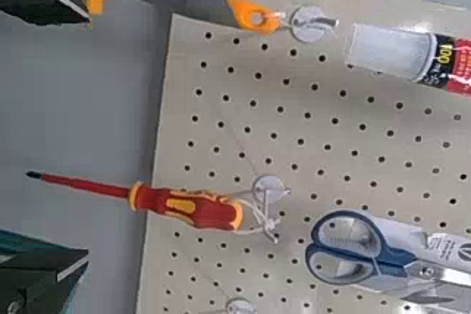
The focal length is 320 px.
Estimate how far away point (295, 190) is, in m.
0.351
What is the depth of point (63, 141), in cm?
39.7
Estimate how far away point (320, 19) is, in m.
0.301
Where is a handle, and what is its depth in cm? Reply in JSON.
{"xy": [201, 207], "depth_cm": 26.7}
